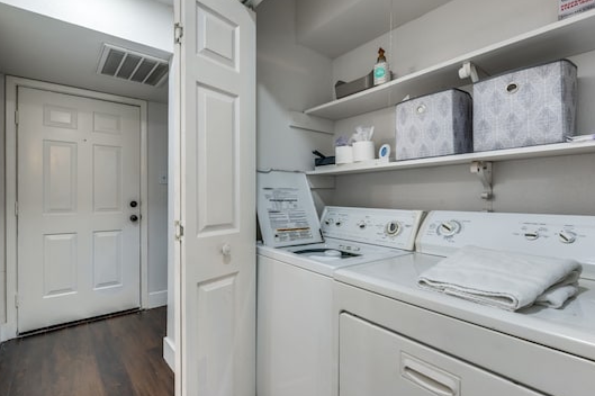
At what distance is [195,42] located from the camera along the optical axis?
1.21 m

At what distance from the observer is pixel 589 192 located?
1150mm

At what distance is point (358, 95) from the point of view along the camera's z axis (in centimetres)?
163

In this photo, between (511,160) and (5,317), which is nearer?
(511,160)

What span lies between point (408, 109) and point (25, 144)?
291 cm

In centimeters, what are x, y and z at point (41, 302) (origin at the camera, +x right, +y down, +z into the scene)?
(-214, 87, 246)

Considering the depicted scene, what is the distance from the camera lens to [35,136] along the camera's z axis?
96.1 inches

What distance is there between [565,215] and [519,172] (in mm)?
277

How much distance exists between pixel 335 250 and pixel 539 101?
1.00 meters

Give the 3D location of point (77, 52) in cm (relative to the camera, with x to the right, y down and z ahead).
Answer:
(-145, -96, 195)

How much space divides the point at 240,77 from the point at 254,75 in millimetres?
97

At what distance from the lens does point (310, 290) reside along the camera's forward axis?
1.18m

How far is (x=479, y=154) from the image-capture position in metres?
1.17

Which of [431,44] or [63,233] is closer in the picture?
[431,44]

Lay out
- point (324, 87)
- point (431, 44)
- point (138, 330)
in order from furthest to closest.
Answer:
point (138, 330), point (324, 87), point (431, 44)

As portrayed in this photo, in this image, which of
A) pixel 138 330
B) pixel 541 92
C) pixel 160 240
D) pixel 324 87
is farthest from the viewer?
pixel 160 240

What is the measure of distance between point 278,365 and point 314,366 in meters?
0.27

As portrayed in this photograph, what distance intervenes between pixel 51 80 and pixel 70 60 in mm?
581

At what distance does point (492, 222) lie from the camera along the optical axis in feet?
4.00

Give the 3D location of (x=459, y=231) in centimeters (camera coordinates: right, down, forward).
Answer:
(69, 14, 129)

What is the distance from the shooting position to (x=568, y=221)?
1039 millimetres

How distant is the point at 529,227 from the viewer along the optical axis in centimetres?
111

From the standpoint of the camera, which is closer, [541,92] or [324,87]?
[541,92]
